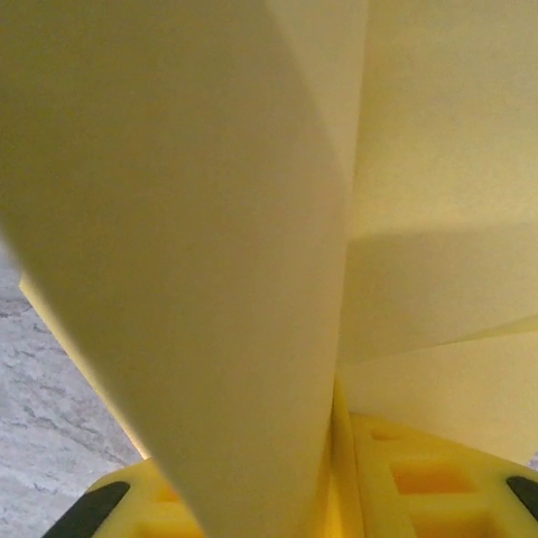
The distance from the fingertips to the yellow paper at (495, 297) is 46 millimeters.
